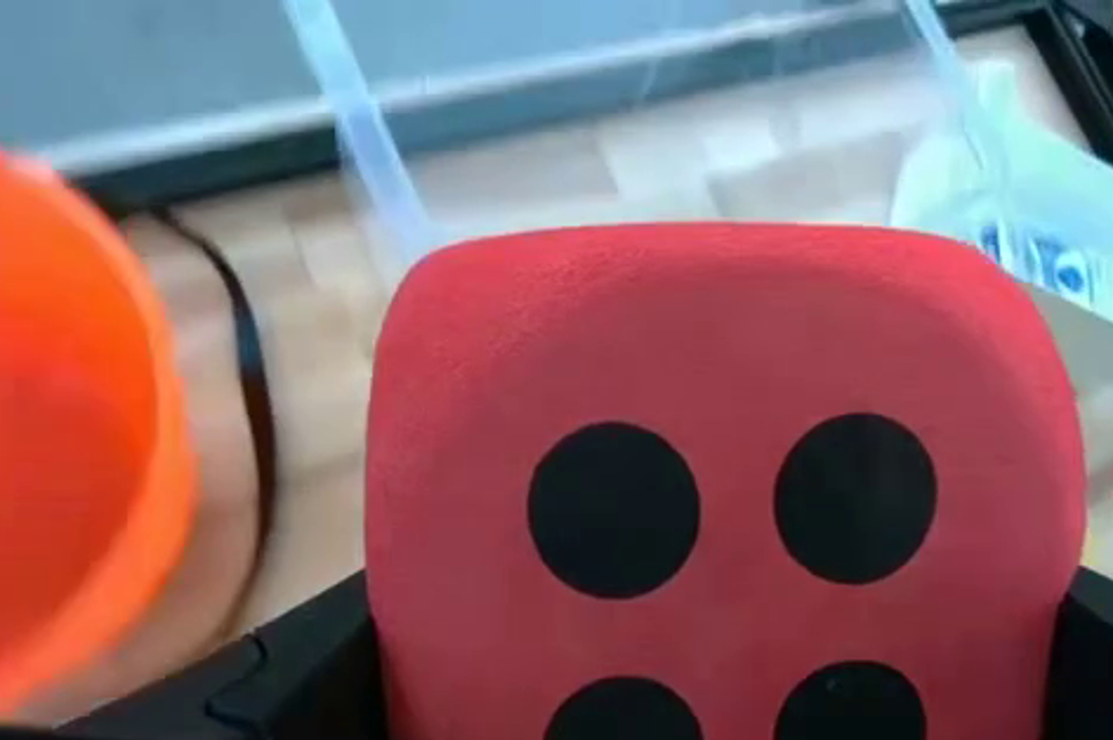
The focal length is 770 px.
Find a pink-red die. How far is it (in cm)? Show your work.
Pixel: (725, 505)
Endpoints: (369, 534), (1083, 534)
Apparent size = 1083 - 369 = 714 px
True size: about 7.3 cm
Distance from the camera = focal length * true size / apparent size = 770 * 7.3 / 714 = 7.9 cm
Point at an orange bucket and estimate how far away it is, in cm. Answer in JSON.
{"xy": [5, 425], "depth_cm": 27.6}
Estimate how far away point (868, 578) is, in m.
0.08
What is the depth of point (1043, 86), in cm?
54.5
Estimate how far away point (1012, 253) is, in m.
0.47
